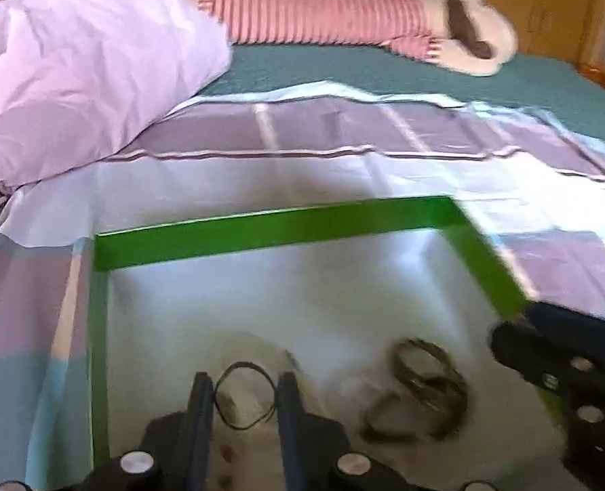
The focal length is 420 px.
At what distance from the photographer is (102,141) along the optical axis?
428 mm

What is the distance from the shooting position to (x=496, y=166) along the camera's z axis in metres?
0.528

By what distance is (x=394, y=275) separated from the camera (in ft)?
1.159

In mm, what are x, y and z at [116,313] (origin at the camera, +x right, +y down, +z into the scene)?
(-130, 47, 270)

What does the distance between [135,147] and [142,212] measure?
13.0cm

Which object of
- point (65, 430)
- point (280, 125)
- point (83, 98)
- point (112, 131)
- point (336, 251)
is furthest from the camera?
point (280, 125)

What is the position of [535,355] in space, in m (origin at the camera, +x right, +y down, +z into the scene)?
(0.088, 0.038, 0.134)

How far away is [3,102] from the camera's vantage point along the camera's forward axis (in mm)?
368

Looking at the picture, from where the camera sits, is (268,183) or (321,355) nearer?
(321,355)

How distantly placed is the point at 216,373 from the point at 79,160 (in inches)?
11.74

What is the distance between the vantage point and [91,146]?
41.7 cm

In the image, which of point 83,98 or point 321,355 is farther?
point 83,98

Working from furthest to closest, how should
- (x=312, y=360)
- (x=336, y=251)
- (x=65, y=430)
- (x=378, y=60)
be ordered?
(x=378, y=60) > (x=336, y=251) > (x=312, y=360) > (x=65, y=430)

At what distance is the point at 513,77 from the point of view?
2.993ft

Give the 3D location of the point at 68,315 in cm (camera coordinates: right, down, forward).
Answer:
(-18.2, 5.3, 28.5)

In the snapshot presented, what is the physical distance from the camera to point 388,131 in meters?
0.562

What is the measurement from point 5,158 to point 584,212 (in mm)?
689

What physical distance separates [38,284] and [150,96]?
0.280 metres

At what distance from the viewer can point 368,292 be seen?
1.111 feet

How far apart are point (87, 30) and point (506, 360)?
21.34 inches

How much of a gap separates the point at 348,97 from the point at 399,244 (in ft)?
1.130

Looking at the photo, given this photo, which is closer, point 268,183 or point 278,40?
point 268,183

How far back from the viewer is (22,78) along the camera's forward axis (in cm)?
37.2
